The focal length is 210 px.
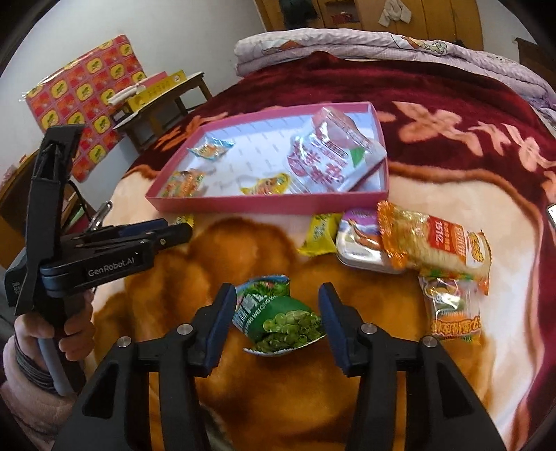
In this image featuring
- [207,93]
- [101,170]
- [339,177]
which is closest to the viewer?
[339,177]

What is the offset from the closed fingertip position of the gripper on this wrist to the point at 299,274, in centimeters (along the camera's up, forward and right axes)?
(0.5, 3.1, 1.5)

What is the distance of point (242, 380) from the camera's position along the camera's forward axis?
0.398 ft

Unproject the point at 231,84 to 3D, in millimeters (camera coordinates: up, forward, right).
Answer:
(1653, 1919, -528)

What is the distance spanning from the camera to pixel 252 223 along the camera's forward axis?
0.667 ft

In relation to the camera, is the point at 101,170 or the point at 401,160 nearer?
the point at 401,160

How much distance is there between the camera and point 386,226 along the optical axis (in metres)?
0.134

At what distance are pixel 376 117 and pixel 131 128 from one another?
1510mm

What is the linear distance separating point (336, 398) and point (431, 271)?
0.333ft

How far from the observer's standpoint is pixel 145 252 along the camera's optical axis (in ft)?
0.408

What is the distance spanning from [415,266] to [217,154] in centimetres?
27.9

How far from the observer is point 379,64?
48.7 cm

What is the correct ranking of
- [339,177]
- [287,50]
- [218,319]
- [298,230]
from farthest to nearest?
1. [287,50]
2. [298,230]
3. [339,177]
4. [218,319]

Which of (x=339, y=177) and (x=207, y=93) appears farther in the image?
(x=207, y=93)

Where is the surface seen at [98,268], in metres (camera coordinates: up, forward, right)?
(-0.022, 0.093, -0.108)

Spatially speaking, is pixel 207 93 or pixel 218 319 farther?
pixel 207 93

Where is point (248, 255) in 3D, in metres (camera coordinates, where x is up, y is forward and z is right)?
(-0.020, 0.183, -0.026)

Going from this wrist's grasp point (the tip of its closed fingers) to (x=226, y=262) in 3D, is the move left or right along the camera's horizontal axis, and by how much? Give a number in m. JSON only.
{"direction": "left", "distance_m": 0.048}

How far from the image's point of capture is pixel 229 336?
14.5 centimetres

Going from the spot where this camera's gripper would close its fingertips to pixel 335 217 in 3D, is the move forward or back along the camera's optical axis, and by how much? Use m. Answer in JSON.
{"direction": "forward", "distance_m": 0.033}

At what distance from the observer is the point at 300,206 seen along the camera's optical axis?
179 mm

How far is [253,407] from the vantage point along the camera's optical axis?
10.7cm

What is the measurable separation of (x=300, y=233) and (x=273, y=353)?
103 mm

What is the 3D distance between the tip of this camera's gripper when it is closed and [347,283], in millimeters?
51

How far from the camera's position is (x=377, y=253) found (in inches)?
5.31

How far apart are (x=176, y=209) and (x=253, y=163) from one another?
0.369 ft

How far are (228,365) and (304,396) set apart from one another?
5.9 cm
